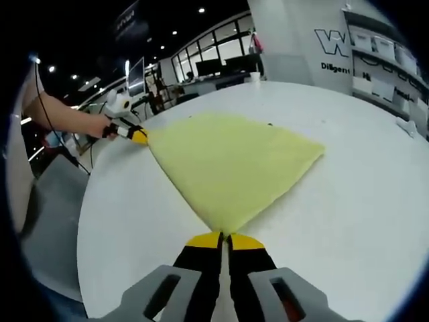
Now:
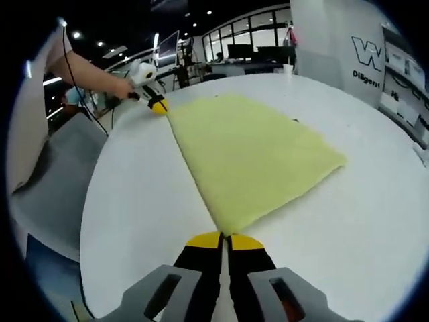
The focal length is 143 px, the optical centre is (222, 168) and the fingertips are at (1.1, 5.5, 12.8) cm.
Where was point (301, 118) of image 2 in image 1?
[274, 121]
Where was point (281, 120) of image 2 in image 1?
[255, 127]
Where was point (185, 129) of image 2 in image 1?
[166, 152]
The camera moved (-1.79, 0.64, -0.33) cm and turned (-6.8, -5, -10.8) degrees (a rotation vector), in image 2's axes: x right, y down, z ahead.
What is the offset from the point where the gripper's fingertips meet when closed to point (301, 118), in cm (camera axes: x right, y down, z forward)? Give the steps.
Same point in image 1: (274, 121)
Lens distortion: too large to triangulate
Depth by eye: about 26.6 cm
Right of the camera: about 17.4 cm
Down from the camera: about -11.1 cm
Offset = (right, down, depth) - fingertips = (17.4, -11.1, 26.6) - (1.1, 5.5, 12.8) = (16.3, -16.6, 13.8) cm
Would the fingertips close on that exact spot? no
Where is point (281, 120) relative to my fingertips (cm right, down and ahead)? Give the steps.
Same point in image 1: (255, 127)
Lens distortion: small
Corrected for the turn = (255, 127) rotated by (6.8, 5, 10.8) degrees = (279, 115)
Shift in y = 115 - 120 = -5 px, too small to triangulate
Depth by eye: about 25.6 cm
Right of the camera: about 11.7 cm
Down from the camera: about -9.6 cm
Offset = (right, down, depth) - fingertips = (11.7, -9.6, 25.6) - (1.1, 5.5, 12.8) = (10.6, -15.1, 12.8) cm
Would the fingertips close on that exact spot? no
